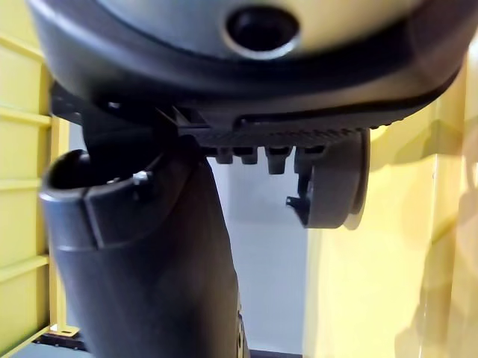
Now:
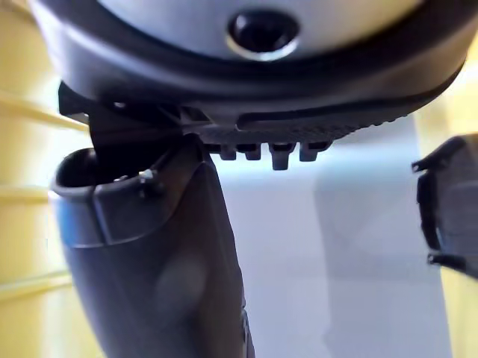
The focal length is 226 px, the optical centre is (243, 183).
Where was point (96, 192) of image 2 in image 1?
on the gripper
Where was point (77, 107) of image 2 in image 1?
on the gripper
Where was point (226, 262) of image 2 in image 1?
on the gripper
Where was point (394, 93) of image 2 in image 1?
on the gripper
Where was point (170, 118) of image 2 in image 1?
on the gripper
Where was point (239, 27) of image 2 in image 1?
moved
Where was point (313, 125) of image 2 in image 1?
on the gripper
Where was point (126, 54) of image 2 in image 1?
moved
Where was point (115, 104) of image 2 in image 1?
on the gripper
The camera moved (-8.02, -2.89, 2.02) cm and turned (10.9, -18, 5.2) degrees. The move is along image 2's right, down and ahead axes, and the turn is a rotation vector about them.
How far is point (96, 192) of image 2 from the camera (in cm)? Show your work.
In image 1: it moves with the camera, so can't triangulate
Depth by eye ~ 4.5 cm
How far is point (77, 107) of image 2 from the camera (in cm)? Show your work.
In image 1: it moves with the camera, so can't triangulate
Depth by eye ~ 8.8 cm
